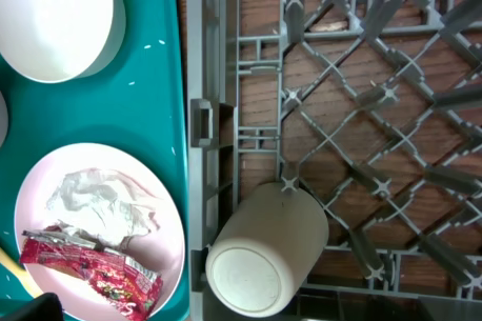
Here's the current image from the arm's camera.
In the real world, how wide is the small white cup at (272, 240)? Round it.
6 cm.
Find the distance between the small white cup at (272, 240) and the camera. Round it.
20 cm.
